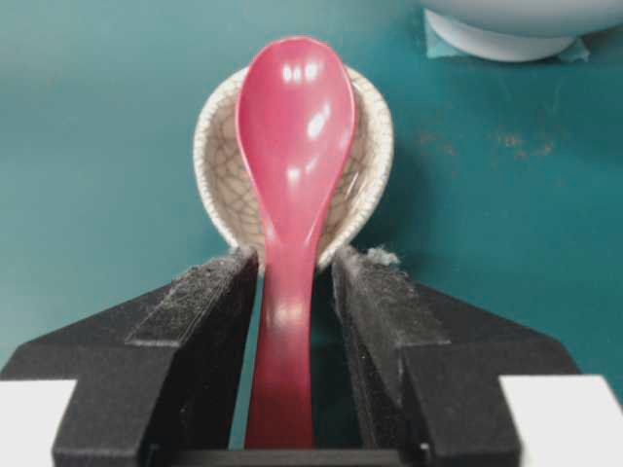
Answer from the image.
Q1. Depth comparison between point (71, 31) and point (80, 202): which is farther?
A1. Point (71, 31).

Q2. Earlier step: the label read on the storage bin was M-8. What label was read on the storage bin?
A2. M-8

Q3. From the camera's point of view, which is nearer: point (290, 270) or point (570, 240)?
A3. Point (290, 270).

Q4. From point (519, 374), how far is point (71, 31)? A rough figure will do. Say it as you would aloud.
A4. Twenty-six centimetres.

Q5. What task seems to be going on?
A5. Picking up or placing a spoon

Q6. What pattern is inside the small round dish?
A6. A crackle-like network of lines

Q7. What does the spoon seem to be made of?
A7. Shiny plastic

Q8. Compute the norm of the vector from the spoon at (295, 125) to point (570, 240). A rough figure will do. Say it as you would aloud.
A8. Ten centimetres.

